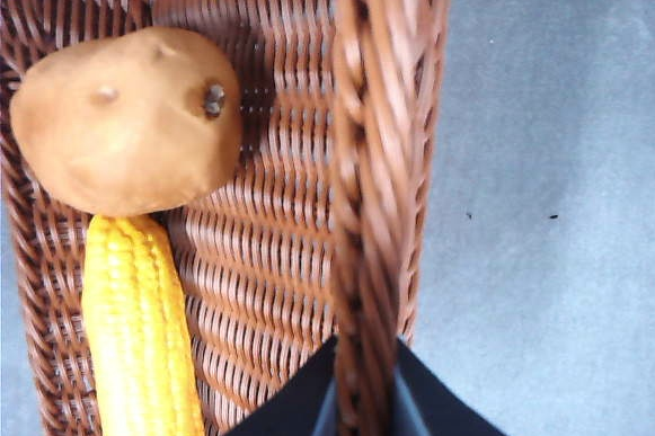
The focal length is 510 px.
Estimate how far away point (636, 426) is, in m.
0.34
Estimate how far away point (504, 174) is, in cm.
34.1
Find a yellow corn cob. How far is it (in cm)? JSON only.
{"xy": [133, 307], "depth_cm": 21.4}
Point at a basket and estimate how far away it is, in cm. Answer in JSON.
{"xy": [299, 254], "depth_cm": 18.7}
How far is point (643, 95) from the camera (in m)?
0.33
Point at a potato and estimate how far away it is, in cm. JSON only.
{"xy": [126, 122], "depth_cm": 16.0}
